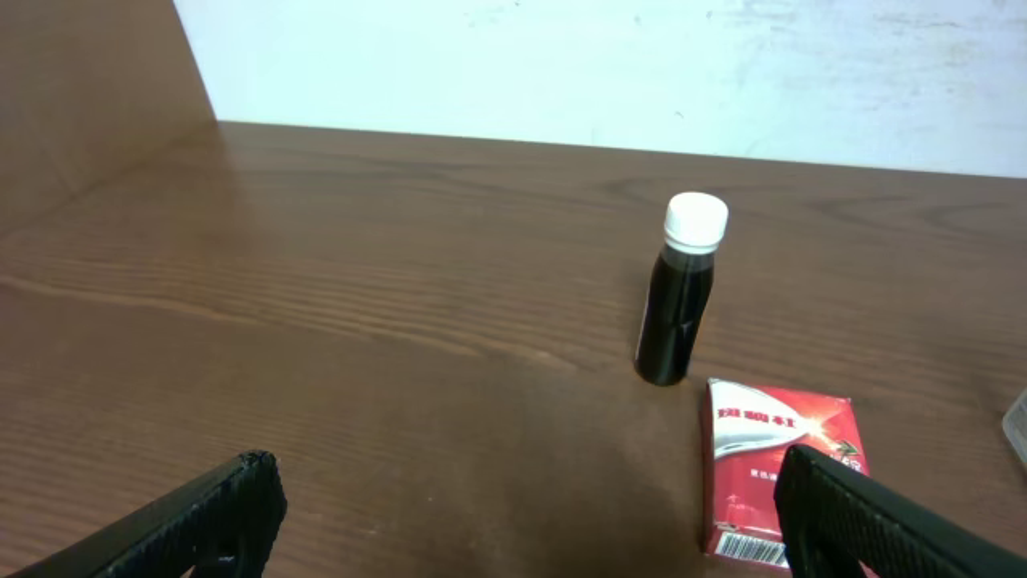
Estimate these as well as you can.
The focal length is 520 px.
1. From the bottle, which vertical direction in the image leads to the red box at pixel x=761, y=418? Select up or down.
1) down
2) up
1) down
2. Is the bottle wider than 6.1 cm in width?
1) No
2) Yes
1) No
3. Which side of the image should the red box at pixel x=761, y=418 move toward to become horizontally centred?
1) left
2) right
1) left
